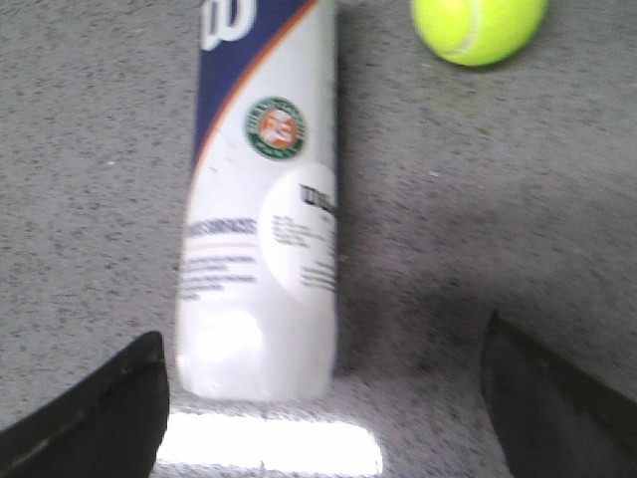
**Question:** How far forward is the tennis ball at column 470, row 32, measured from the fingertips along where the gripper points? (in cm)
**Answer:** 16.5 centimeters

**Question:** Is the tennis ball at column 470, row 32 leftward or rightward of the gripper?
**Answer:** right

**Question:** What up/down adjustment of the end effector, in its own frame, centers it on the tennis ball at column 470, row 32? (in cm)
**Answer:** up: 7.5 centimeters

